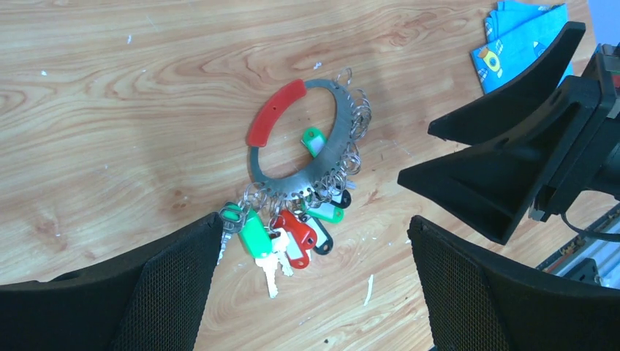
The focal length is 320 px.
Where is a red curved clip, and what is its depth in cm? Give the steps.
Position in the image: (291, 93)
Edge pixels: (249, 145), (300, 79)
Size in pixels = sqrt((300 - 249)**2 + (145 - 79)**2) = 83 px
Real size ~ 8.3 cm
Distance from the camera = focal length * real size / size in pixels = 320 * 8.3 / 83 = 32.0 cm
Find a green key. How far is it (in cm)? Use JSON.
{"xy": [252, 234], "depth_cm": 28.2}
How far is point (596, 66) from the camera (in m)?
0.153
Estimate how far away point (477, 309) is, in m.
0.084
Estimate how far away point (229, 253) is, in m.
0.284
